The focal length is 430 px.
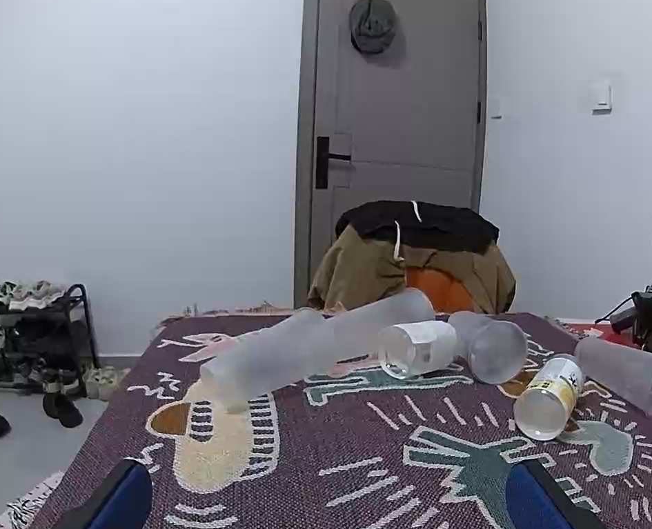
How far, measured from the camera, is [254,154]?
179.3 cm

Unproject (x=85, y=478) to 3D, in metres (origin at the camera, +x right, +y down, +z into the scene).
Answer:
(-0.219, 0.183, 0.301)

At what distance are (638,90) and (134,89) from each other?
6.194ft

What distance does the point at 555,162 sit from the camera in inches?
53.97

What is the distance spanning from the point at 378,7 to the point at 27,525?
6.604 ft

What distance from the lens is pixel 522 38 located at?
4.864 ft

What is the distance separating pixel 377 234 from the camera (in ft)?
4.153

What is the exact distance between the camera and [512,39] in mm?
1564

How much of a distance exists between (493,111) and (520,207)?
1.709ft

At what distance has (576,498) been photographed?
0.954ft

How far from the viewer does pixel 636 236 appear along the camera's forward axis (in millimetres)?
983

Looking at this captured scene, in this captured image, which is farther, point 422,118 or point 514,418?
point 422,118

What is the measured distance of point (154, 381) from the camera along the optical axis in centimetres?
48.9

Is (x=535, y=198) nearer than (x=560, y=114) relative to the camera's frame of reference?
No

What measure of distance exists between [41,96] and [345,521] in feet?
6.970

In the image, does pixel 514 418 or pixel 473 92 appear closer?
pixel 514 418

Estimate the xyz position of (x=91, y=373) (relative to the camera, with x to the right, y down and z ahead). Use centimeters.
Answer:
(-111.8, 47.6, 174.8)

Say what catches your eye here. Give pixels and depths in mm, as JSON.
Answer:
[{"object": "shoe rack", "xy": [30, 329], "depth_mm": 1617}]
